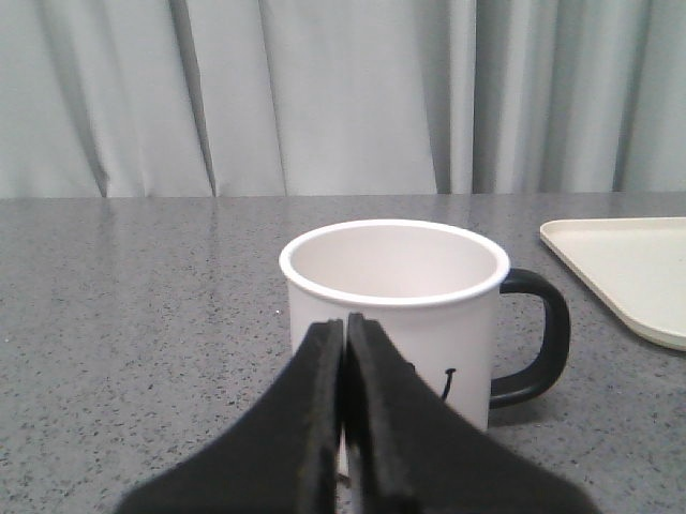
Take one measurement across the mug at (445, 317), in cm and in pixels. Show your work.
Actual span ≈ 13.7 cm
Edge pixels: (283, 248), (563, 367)
Apparent span = sqrt((563 - 283)^2 + (367 - 248)^2) = 304 px
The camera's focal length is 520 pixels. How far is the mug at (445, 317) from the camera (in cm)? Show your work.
Distance from the camera = focal length * actual span / apparent span = 520 * 13.7 / 304 = 23.4 cm
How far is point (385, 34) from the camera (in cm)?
58.8
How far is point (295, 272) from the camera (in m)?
0.203
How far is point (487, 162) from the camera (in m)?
0.670
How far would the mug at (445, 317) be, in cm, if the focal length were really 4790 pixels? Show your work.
Distance from the camera = focal length * actual span / apparent span = 4790 * 13.7 / 304 = 215.9 cm
